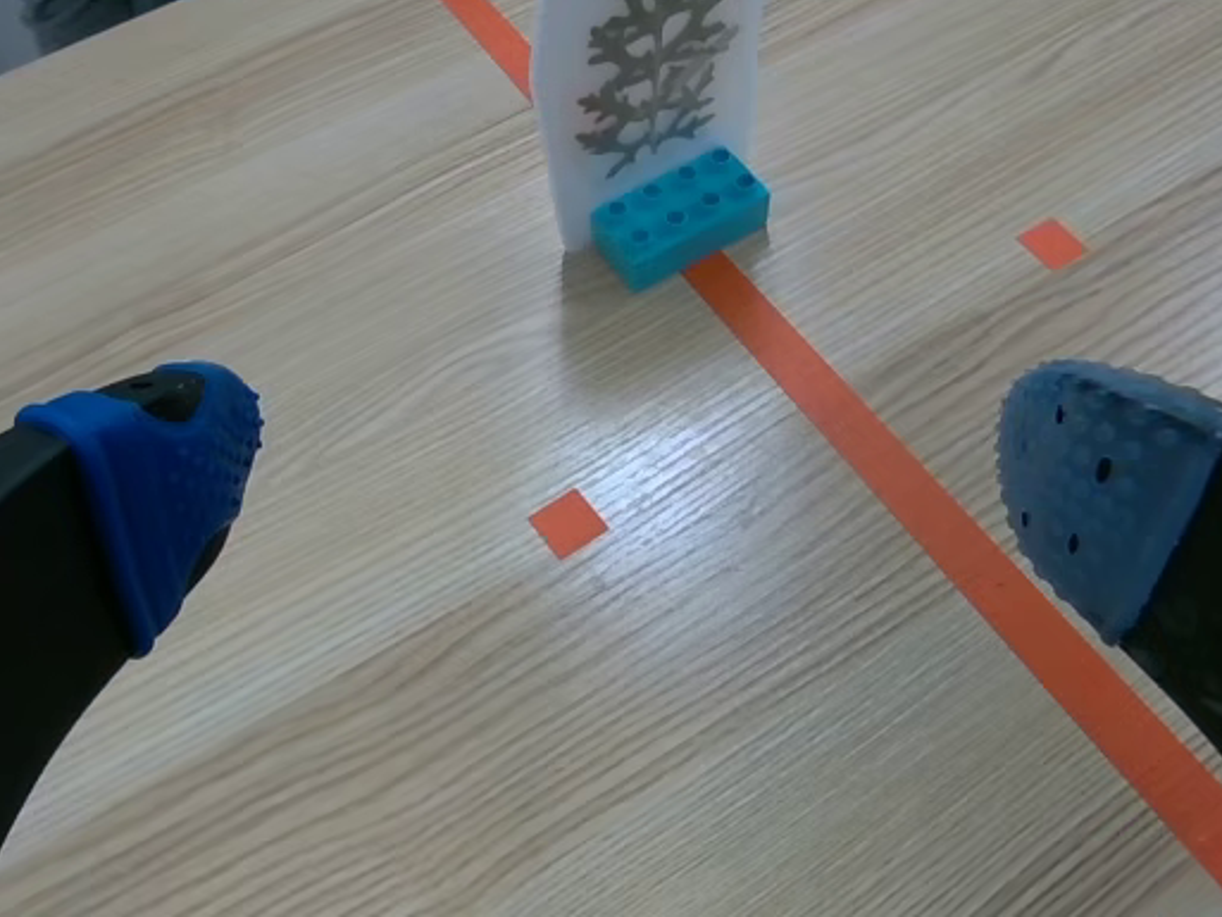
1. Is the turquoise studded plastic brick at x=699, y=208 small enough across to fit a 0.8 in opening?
nope
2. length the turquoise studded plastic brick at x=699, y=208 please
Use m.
0.067 m
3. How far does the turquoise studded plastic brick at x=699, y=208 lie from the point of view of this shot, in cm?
36.4 cm
